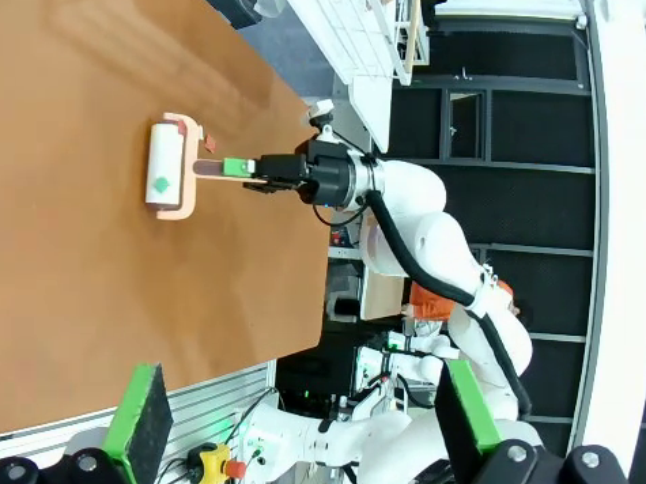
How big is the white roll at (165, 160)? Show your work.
True size ≈ 10.4 cm
Edges: (162, 205), (169, 123)
Size in pixels = √((169 - 162)² + (205 - 123)²) = 82 px
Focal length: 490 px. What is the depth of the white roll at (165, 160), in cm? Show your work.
Distance = focal length × true size / size in pixels = 490 × 10.4 / 82 = 62.1 cm
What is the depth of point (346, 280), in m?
2.187
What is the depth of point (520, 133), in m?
3.214
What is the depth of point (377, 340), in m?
1.660
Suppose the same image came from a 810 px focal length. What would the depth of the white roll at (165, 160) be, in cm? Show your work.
Distance = focal length × true size / size in pixels = 810 × 10.4 / 82 = 102.7 cm
